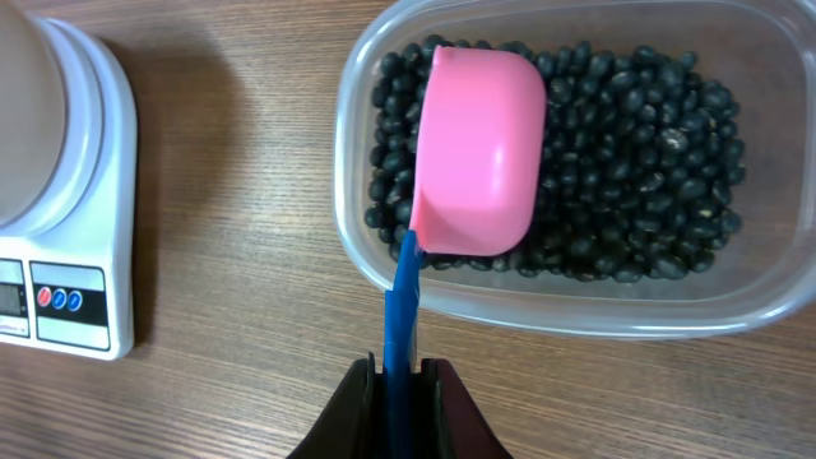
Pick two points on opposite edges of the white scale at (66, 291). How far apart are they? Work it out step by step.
True span ≈ 21.1 cm
Edge pixels: (65, 352), (70, 25)
Apparent span = √((70 - 65)² + (352 - 25)²) = 327 px
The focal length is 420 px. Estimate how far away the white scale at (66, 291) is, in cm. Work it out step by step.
Distance from the camera = focal length · true span / apparent span = 420 · 21.1 / 327 = 27.1 cm
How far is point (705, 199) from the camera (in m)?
0.156
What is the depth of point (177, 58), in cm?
26.7
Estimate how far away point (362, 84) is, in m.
0.155
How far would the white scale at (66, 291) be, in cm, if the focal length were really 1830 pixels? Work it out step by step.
Distance from the camera = focal length · true span / apparent span = 1830 · 21.1 / 327 = 118.1 cm
